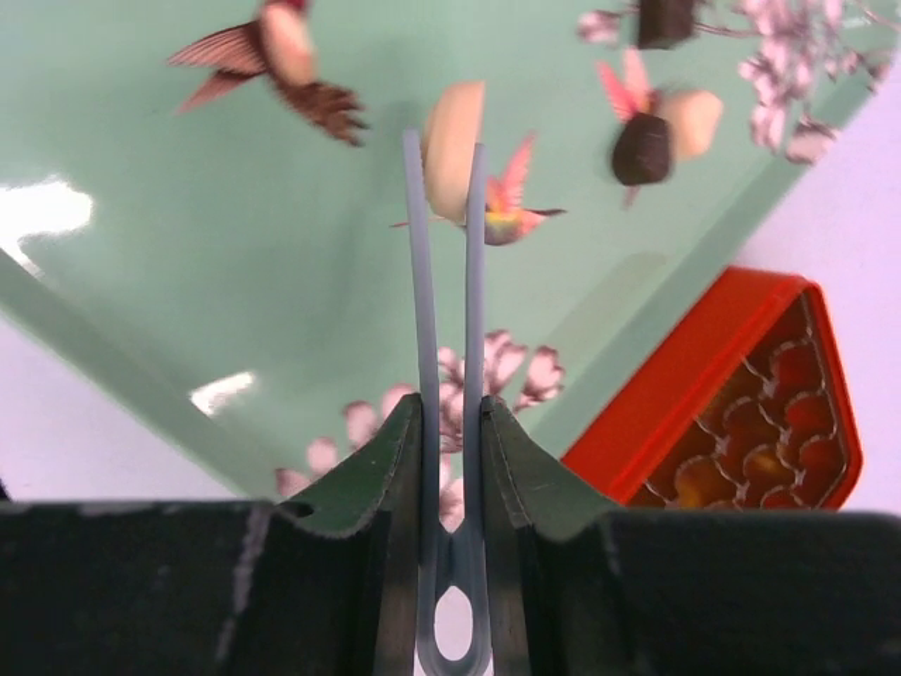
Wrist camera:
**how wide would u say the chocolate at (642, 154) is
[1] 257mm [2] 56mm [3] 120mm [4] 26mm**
[4]

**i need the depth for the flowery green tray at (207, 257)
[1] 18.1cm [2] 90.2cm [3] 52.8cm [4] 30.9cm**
[1]

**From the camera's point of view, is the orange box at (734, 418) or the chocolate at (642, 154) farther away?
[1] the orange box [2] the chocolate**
[1]

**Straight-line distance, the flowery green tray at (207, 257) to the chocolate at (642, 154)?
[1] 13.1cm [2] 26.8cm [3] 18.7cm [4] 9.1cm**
[3]

